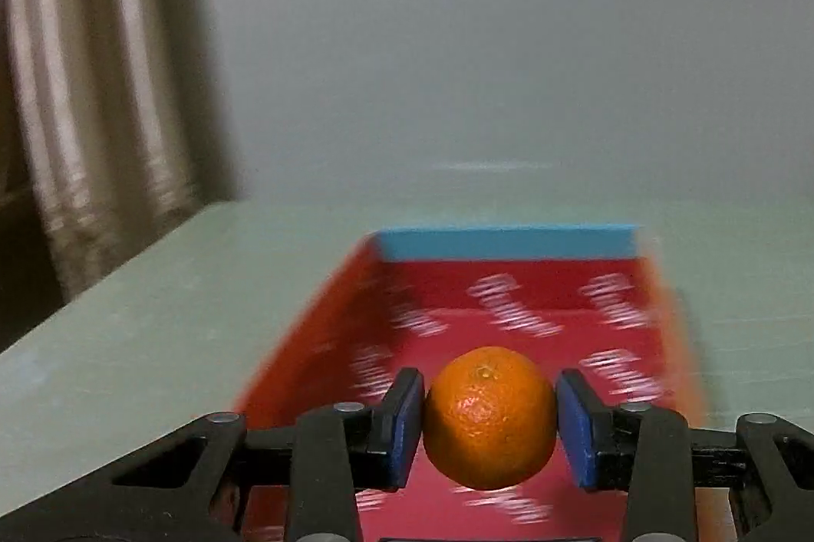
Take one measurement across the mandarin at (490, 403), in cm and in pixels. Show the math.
True size ≈ 3.4 cm
Edge pixels: (490, 346), (490, 490)
Size in the image = 490 − 346 = 144 px
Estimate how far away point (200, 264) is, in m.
0.479
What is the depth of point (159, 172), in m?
0.623
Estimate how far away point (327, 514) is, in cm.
6.8
